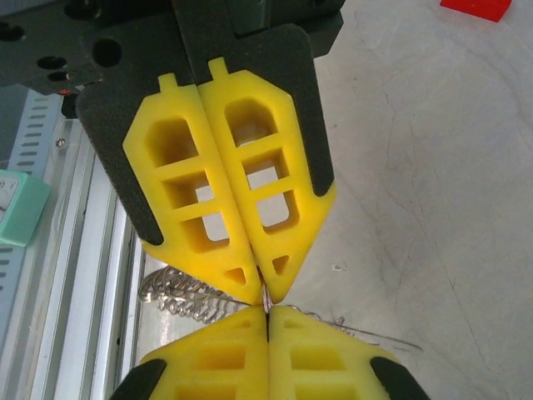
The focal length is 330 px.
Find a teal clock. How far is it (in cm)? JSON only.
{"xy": [22, 193], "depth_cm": 27.8}
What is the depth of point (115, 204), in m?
0.31
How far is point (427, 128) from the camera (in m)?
0.31
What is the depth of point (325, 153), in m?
0.08
